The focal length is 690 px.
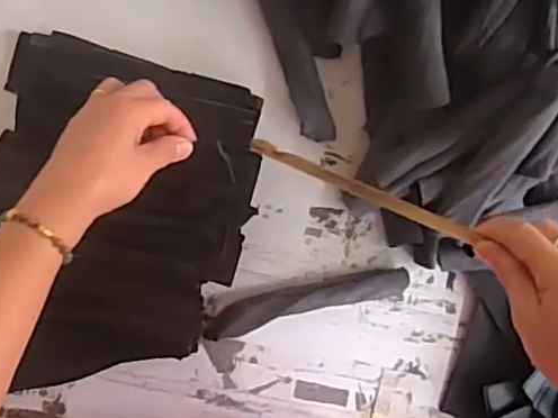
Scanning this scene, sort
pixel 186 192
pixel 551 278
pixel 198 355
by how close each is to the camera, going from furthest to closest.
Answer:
pixel 198 355 → pixel 186 192 → pixel 551 278

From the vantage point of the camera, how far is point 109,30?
0.594m

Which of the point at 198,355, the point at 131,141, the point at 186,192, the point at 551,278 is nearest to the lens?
the point at 551,278

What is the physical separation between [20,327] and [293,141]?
303 mm

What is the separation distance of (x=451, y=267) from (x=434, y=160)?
0.133m

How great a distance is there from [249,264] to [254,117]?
13.2 cm

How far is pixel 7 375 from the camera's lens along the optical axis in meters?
0.419

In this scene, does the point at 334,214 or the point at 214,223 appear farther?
the point at 334,214

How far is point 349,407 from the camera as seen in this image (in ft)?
2.115

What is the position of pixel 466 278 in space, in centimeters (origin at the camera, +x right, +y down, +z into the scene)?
(17.5, 6.5, 65.7)

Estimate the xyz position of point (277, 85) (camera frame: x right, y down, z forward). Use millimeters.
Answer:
(-2, -111, 623)

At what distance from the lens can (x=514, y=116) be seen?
1.804 ft

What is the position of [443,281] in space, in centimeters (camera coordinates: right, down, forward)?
(15.4, 6.8, 65.6)

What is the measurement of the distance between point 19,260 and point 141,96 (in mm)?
148

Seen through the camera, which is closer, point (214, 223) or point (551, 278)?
point (551, 278)

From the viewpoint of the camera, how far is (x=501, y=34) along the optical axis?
0.554 metres

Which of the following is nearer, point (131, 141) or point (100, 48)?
point (131, 141)

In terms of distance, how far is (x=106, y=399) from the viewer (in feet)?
1.980

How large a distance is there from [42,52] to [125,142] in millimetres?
164

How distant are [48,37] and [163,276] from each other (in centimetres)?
22.6

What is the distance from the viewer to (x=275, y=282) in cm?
62.6

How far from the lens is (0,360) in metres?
0.414

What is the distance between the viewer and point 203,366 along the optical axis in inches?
24.31
